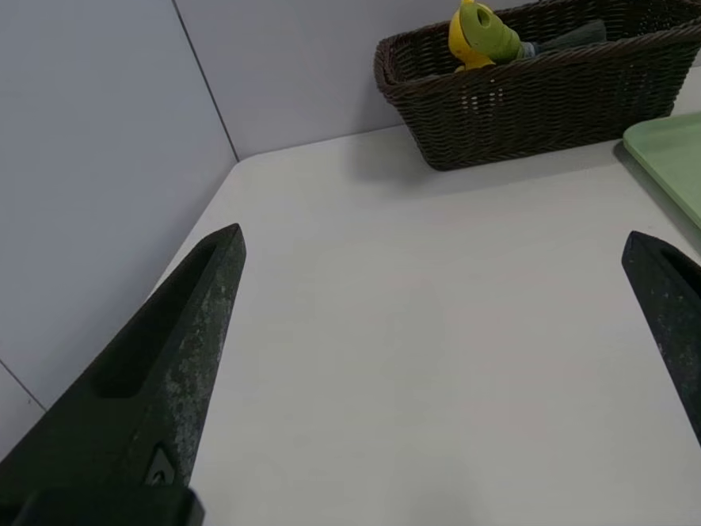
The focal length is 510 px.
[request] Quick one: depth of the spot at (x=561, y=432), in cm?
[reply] 23.9 cm
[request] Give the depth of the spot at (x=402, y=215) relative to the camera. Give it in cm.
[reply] 45.5 cm
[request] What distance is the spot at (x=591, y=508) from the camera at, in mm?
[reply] 206 mm
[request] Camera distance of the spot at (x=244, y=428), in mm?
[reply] 301 mm
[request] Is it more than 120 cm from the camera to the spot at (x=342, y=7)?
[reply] no
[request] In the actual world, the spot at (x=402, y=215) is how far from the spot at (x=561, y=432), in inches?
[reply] 10.0 in
